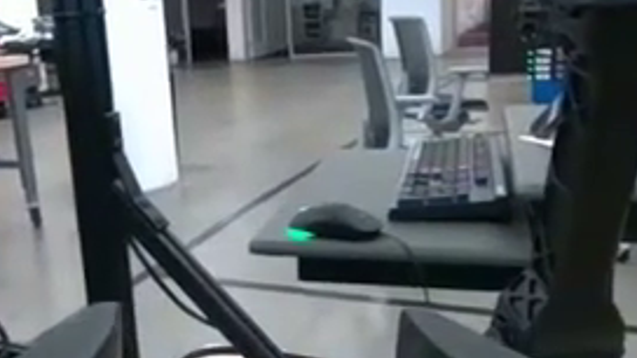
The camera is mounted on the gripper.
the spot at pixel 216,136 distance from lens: 532 centimeters
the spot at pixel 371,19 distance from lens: 556 centimeters
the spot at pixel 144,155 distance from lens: 433 centimeters
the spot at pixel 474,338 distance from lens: 9 centimeters
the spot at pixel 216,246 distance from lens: 365 centimeters
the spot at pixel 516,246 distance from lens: 96 centimeters
